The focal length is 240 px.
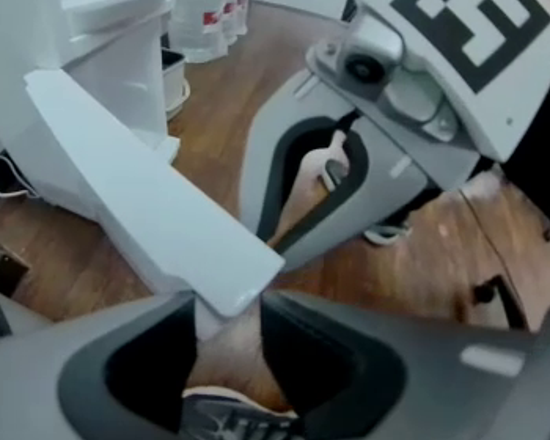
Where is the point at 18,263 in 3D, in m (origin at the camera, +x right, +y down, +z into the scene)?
(-0.495, 0.117, 0.301)

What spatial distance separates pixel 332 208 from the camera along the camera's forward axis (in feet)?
0.449

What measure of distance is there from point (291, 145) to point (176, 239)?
0.275ft

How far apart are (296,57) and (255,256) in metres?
1.458

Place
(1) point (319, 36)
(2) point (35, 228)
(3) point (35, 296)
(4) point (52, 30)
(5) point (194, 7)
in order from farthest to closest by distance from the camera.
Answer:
1. (1) point (319, 36)
2. (5) point (194, 7)
3. (2) point (35, 228)
4. (3) point (35, 296)
5. (4) point (52, 30)

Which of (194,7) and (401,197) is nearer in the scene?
(401,197)

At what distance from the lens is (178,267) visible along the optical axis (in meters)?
0.109

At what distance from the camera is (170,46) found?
839 mm

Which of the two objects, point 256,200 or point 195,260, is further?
point 256,200

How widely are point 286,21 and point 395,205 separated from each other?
7.571 ft

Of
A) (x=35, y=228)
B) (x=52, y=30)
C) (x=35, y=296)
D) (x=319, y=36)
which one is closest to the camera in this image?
(x=52, y=30)

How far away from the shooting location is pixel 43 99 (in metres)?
0.115

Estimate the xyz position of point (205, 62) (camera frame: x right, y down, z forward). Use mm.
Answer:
(-302, -749, 926)

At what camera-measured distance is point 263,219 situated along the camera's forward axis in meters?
0.139

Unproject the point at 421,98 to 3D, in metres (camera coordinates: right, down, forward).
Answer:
(0.084, -0.062, 0.115)

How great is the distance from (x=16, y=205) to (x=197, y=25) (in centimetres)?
97.1

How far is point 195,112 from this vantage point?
2.367 ft

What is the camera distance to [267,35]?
1342mm

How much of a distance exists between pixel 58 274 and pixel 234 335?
38.2cm

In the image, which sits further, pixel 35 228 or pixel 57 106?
pixel 35 228

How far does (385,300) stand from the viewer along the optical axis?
56.4 cm

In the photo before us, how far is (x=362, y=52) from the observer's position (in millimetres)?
100

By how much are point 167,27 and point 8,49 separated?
102.0 cm
